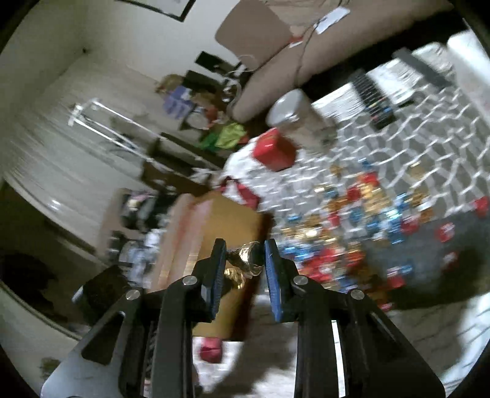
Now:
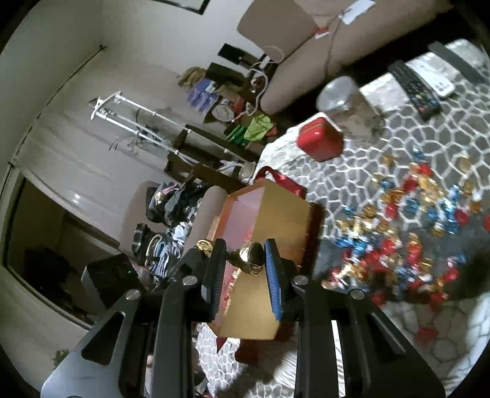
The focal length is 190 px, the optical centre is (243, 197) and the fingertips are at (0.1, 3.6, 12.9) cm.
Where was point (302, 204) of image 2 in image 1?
[251, 214]
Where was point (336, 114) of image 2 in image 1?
[283, 128]
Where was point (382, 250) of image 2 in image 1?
[324, 257]
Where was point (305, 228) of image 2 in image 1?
[253, 236]
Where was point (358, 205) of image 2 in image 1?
[304, 214]
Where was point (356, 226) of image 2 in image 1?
[300, 234]
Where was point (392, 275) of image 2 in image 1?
[333, 282]
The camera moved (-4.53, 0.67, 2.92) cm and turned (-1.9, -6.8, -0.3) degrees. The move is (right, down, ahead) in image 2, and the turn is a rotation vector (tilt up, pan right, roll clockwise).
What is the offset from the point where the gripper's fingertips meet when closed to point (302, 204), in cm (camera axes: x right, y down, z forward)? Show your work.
Same point in image 1: (251, 214)
Lens distortion: too large to triangulate
Estimated depth ≈ 30.6 cm
Right of the camera ≈ 9.9 cm
Down from the camera ≈ 1.2 cm
From the fingertips = (right, down, depth) - fingertips = (9.9, 1.2, 30.6) - (0.1, 3.6, 12.9) = (9.8, -2.4, 17.7) cm
Between the fingers? no
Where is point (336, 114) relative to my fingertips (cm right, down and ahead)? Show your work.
Same point in image 1: (283, 128)
Lens distortion: too large to triangulate
Estimated depth ≈ 25.8 cm
Right of the camera ≈ 14.9 cm
Down from the camera ≈ -13.4 cm
From the fingertips = (right, down, depth) - fingertips = (14.9, -13.4, 25.8) - (0.1, 3.6, 12.9) = (14.8, -17.0, 12.9) cm
Between the fingers? no
